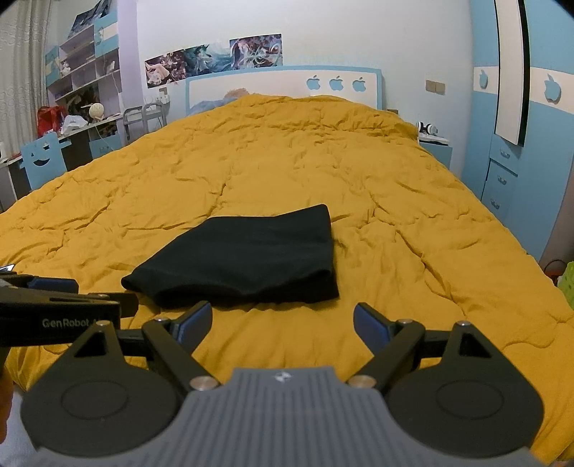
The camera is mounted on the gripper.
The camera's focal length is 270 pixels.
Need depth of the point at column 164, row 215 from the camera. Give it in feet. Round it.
2 feet.
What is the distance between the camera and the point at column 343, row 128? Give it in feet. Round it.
4 feet.
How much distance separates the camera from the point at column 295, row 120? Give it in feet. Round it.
4 feet.
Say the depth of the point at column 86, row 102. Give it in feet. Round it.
7 feet.
